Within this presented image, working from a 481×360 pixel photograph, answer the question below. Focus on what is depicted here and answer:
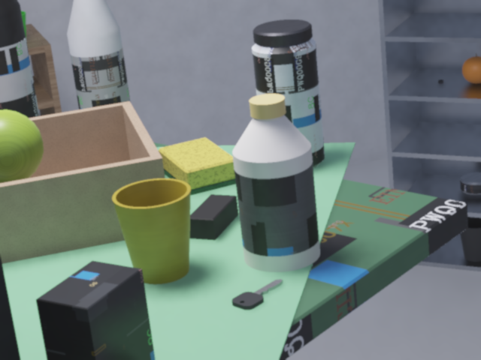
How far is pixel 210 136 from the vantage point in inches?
144.25

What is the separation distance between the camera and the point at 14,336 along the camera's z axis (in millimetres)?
830

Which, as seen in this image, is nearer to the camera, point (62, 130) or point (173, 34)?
point (62, 130)

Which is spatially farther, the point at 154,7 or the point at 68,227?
the point at 154,7

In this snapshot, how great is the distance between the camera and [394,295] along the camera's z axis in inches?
116.98

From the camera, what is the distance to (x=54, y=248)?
3.547 feet

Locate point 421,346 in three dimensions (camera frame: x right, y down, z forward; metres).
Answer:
(0.424, 0.392, 2.718)

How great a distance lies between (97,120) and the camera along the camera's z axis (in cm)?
124.9

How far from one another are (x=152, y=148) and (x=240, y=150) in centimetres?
15.1

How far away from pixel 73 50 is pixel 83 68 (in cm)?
2.3

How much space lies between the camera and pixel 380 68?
12.454ft

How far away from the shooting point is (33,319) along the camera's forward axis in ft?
3.152

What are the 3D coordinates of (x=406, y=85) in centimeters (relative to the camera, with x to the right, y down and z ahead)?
(43.6, -24.7, 303.6)

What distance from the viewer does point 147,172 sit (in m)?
1.079

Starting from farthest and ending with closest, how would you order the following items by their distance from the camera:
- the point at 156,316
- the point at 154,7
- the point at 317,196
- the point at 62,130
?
the point at 154,7, the point at 62,130, the point at 317,196, the point at 156,316

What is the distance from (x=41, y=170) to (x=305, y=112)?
29.5 centimetres

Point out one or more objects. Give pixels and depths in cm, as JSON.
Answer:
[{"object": "block", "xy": [213, 217], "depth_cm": 107.0}, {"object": "bottle", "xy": [276, 190], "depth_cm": 97.0}]

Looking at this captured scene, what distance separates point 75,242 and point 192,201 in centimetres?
14.2
